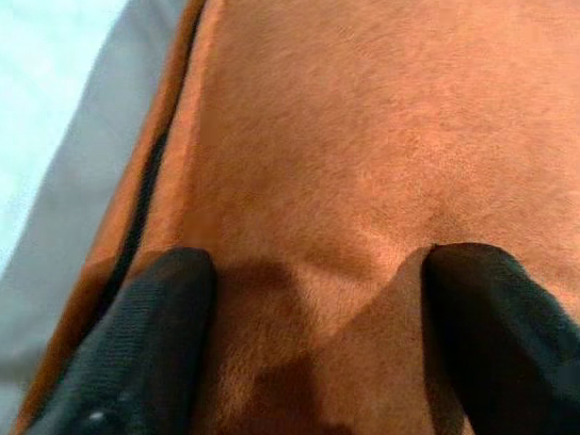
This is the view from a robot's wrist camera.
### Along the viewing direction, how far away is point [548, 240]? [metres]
0.106

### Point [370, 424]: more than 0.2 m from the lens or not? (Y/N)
N.

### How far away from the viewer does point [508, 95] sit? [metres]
0.117

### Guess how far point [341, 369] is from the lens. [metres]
0.088

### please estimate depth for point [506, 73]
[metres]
0.119

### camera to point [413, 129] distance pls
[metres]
0.107

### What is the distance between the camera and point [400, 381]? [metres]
0.088

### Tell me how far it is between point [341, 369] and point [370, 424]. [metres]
0.012

